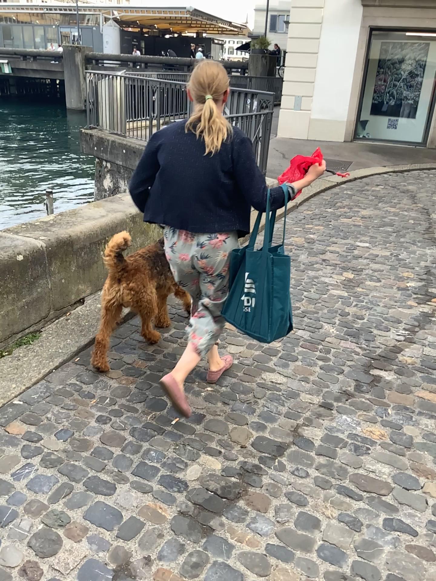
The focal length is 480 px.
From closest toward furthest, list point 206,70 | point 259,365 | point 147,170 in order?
point 206,70 < point 147,170 < point 259,365

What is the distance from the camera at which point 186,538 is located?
168 cm

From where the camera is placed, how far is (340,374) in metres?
2.61

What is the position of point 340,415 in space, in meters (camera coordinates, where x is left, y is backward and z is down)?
(-0.59, -2.29, 0.62)

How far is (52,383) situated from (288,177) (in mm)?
1594

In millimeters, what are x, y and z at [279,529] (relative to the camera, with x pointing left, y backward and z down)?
(-222, -1721, 872)

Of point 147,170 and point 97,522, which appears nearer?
point 97,522

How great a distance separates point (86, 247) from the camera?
3232mm

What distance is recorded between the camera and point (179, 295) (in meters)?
2.34

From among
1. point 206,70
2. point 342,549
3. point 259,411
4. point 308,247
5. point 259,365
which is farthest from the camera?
point 308,247

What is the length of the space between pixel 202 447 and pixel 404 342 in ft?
4.89

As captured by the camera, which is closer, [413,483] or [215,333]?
[413,483]

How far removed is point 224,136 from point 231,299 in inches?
27.2

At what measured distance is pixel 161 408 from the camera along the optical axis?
236cm

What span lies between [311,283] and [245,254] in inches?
73.0

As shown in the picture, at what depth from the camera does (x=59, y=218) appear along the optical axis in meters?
3.14

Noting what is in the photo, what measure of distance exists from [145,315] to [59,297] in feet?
2.24

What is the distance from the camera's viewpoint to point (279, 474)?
195 centimetres

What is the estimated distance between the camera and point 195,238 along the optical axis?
203 centimetres

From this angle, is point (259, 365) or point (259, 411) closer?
point (259, 411)

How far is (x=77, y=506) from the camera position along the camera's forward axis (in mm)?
1801

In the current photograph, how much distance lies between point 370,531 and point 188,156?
1547 mm

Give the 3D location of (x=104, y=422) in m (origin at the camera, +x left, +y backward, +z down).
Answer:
(0.52, -2.25, 0.64)
